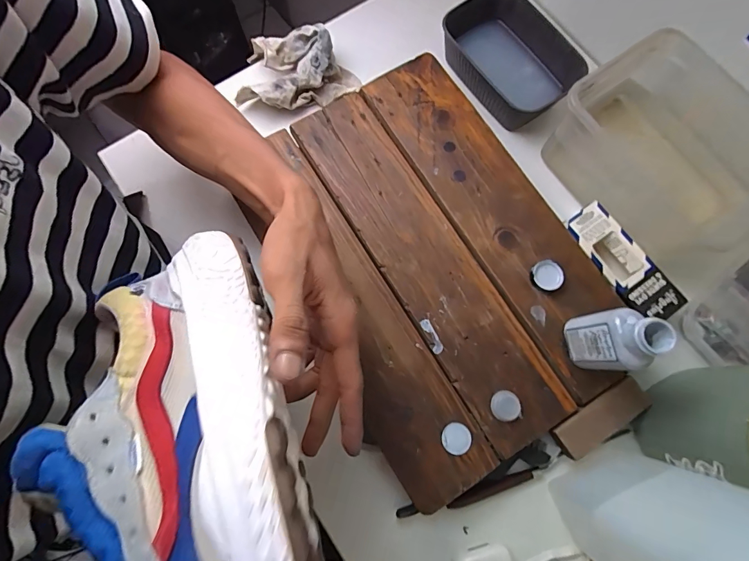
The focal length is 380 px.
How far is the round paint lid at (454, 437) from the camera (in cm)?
35.5
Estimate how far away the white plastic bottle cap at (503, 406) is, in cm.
36.2
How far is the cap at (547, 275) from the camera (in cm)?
38.4
